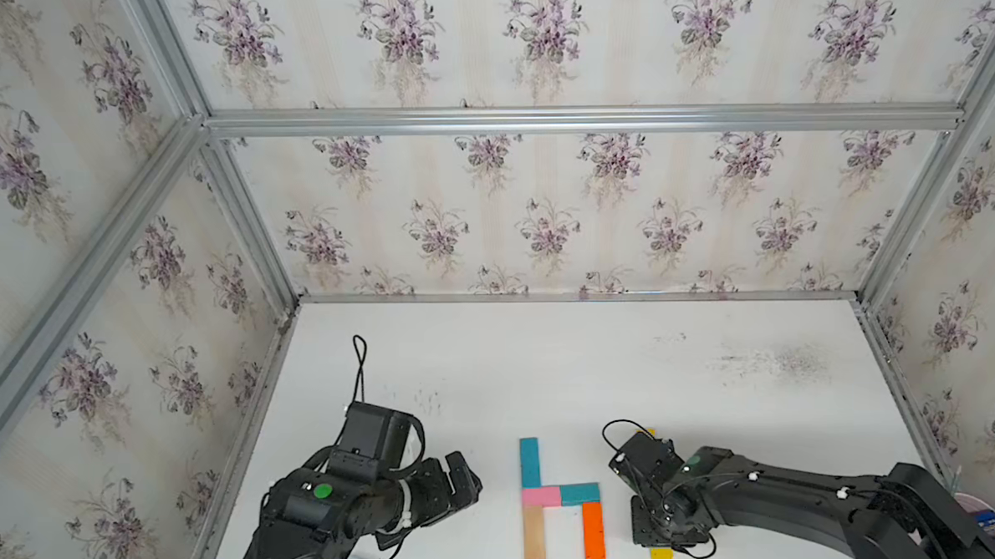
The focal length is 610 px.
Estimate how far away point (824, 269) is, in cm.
124.4
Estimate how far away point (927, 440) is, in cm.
108.3
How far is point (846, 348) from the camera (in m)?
1.16
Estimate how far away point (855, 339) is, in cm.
118.0
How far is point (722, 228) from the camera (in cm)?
116.4
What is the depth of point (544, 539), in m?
0.91
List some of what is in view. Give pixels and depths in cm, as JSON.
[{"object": "pink block", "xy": [544, 496], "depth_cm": 94.2}, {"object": "natural wood block", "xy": [533, 524], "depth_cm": 91.6}, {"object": "orange flat block", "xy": [594, 551], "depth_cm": 89.1}, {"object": "short teal block", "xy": [573, 495], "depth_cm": 94.2}, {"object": "long teal block", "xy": [531, 477], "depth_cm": 96.9}]
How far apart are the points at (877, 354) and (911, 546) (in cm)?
78.3
